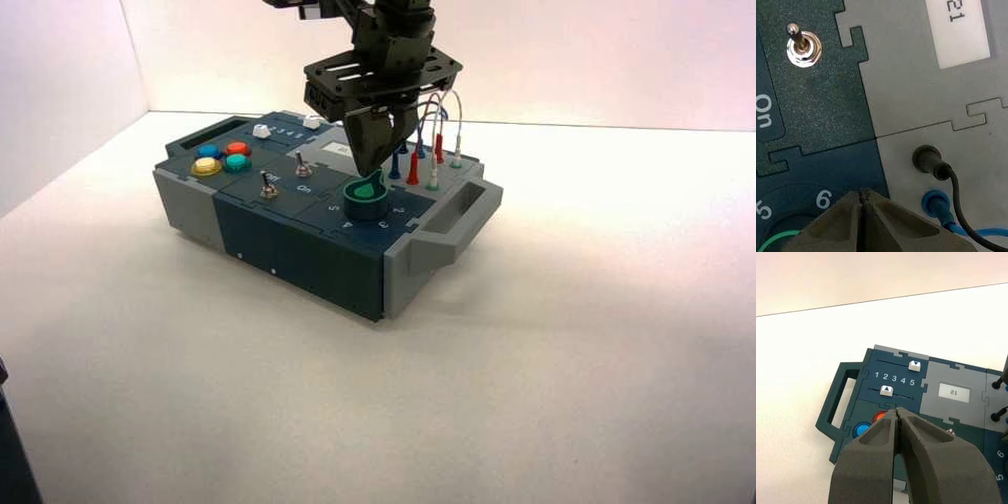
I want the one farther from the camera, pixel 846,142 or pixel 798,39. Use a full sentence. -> For pixel 846,142 versus pixel 798,39, the deeper object is pixel 846,142.
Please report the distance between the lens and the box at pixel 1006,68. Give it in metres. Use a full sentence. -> The image puts the box at pixel 1006,68 at a depth of 0.161 m.
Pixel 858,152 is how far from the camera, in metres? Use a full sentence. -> From the viewpoint of this photo, pixel 858,152 is 0.159 m away.
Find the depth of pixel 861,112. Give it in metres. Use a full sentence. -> Pixel 861,112 sits 0.157 m from the camera.
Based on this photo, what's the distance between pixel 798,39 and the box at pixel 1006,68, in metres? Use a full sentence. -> From pixel 798,39 to the box at pixel 1006,68 it is 0.098 m.
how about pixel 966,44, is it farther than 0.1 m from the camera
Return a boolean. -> True
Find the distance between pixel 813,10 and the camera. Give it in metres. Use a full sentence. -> The image puts pixel 813,10 at a depth of 0.151 m.
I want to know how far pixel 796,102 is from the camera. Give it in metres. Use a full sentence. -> The camera sees pixel 796,102 at a depth of 0.154 m.
